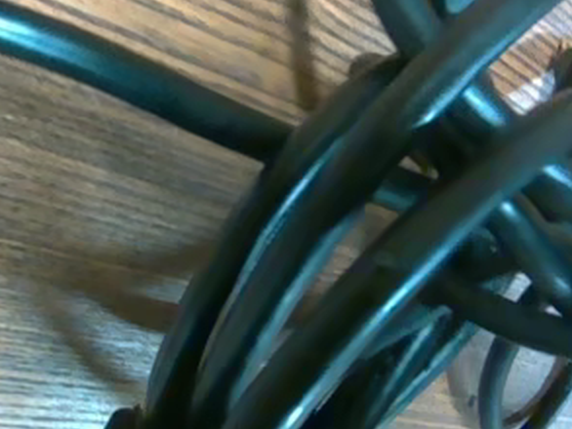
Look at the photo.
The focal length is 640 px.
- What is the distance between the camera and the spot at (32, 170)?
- 101 mm.
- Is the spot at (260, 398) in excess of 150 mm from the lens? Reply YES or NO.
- NO.
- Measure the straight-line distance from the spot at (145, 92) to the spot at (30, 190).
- 29 mm.
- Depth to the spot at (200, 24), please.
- 111 mm.
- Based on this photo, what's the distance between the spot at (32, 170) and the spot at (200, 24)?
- 39 mm.
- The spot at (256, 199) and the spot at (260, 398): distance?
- 29 mm.
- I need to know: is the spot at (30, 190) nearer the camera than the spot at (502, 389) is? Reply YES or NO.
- YES.
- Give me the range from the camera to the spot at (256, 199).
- 89 mm.
